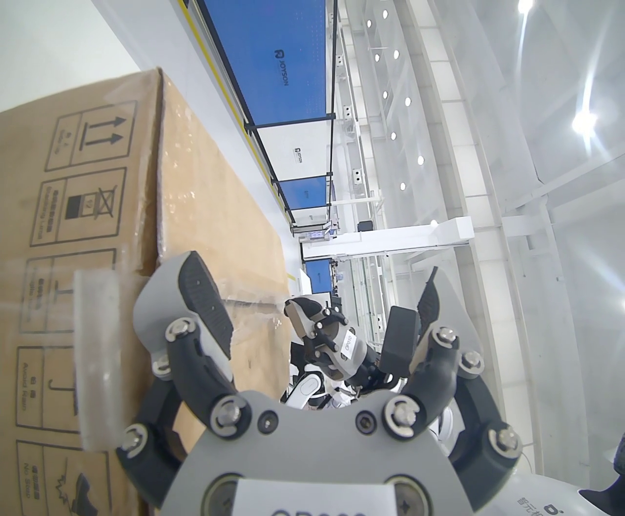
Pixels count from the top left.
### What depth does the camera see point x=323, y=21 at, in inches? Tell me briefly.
The distance from the camera to point x=323, y=21 is 72.3 in.

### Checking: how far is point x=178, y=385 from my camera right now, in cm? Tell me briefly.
The distance between the lens and point x=178, y=385 is 6.5 cm.

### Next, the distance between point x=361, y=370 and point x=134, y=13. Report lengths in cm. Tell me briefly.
Taking depth into account, point x=361, y=370 and point x=134, y=13 are 190.0 cm apart.

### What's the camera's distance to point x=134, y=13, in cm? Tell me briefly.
Point x=134, y=13 is at a depth of 106.7 cm.

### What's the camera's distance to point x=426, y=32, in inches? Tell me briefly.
Measured from the camera, point x=426, y=32 is 200.8 in away.

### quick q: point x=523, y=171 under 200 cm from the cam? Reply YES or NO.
NO

